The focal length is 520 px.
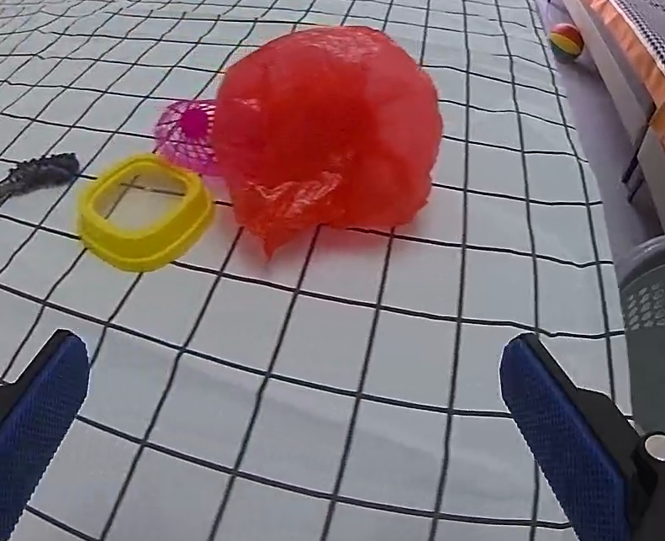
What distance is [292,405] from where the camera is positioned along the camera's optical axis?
0.21 metres

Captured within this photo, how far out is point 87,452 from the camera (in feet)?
0.61

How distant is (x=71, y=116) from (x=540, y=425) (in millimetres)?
362

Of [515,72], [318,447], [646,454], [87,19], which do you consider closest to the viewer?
[646,454]

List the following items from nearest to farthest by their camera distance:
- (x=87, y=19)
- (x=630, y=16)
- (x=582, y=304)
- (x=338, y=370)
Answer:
(x=338, y=370), (x=582, y=304), (x=87, y=19), (x=630, y=16)

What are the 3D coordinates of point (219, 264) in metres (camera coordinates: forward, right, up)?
(0.254, -0.057, 0.002)

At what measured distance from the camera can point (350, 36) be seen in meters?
0.21

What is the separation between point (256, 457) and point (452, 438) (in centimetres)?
7.8

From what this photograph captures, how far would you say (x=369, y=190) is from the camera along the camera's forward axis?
0.795ft

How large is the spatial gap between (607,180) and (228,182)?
1.57 metres

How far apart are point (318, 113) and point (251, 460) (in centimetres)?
14.5

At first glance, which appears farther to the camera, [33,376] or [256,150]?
[256,150]

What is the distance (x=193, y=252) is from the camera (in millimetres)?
258

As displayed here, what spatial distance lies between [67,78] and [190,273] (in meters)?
0.25

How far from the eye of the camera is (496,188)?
0.30 meters

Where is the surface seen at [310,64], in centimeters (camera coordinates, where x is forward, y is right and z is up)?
(20.2, -0.8, 8.5)

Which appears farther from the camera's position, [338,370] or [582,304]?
[582,304]

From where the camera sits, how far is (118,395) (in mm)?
204

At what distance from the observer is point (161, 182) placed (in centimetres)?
29.1

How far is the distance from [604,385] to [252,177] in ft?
0.62

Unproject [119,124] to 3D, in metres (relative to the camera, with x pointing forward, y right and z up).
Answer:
(0.327, -0.149, 0.099)

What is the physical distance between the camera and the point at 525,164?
1.024ft

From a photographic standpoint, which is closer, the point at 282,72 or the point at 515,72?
the point at 282,72
